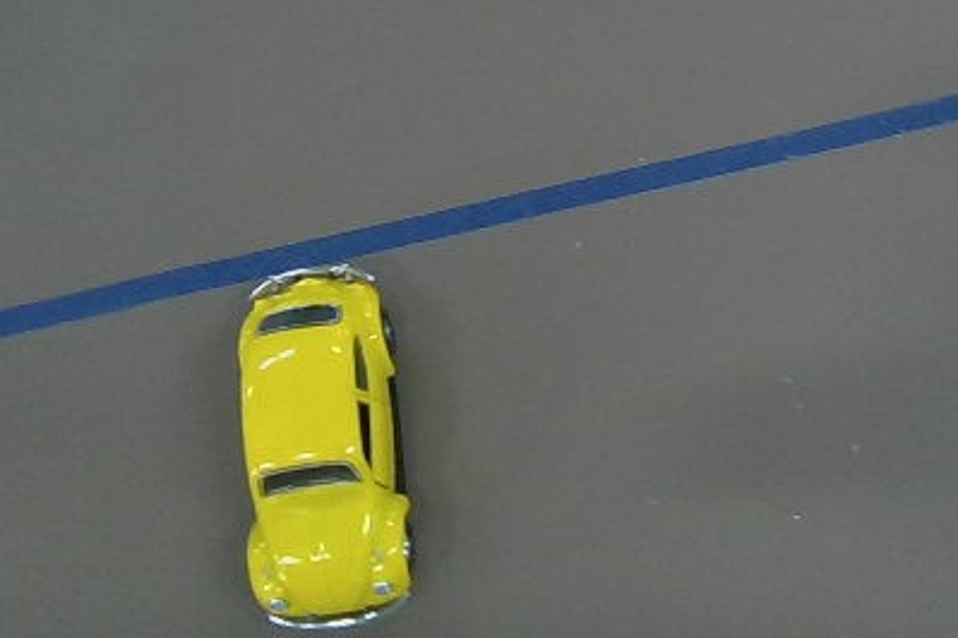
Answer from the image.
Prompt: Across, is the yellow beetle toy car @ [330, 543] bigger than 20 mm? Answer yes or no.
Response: Yes

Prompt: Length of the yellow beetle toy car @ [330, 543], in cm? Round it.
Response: ~11 cm

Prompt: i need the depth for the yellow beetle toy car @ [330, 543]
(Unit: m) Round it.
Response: ~0.32 m

